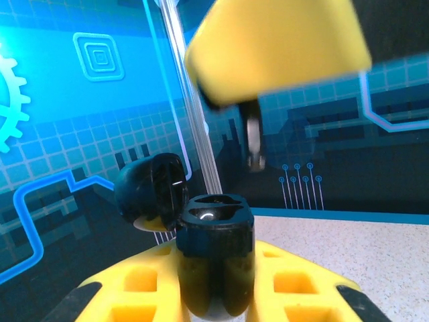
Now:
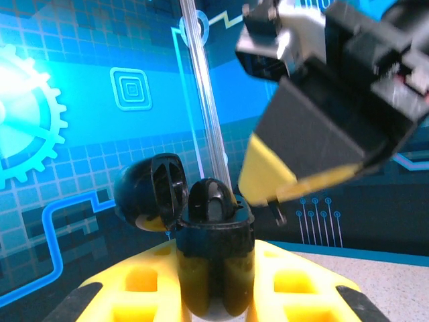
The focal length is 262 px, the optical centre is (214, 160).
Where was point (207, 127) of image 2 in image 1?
[185, 96]
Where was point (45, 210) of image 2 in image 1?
[16, 194]
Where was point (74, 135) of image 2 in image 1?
[39, 111]
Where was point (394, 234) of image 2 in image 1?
[372, 194]
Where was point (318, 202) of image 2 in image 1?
[300, 167]
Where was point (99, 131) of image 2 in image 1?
[67, 105]
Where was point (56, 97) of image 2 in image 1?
[12, 69]
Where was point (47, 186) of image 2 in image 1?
[15, 167]
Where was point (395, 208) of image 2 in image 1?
[374, 170]
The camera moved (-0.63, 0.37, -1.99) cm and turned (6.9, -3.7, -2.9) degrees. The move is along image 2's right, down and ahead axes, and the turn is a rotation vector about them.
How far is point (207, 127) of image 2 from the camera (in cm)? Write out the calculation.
In image 1: (185, 96)
Lens distortion: small
Without the rotation = (185, 96) rotated by (-6.9, 3.7, 2.9) degrees = (205, 128)
Parallax in x = 205 - 207 = -2 px, too small to triangulate
Depth ≈ 90.6 cm
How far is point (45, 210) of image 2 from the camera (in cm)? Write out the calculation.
In image 1: (16, 194)
Lens distortion: small
Without the rotation = (16, 194) rotated by (-6.9, 3.7, 2.9) degrees = (36, 215)
Parallax in x = 36 - 45 = -9 px, too small to triangulate
Depth ≈ 52.3 cm
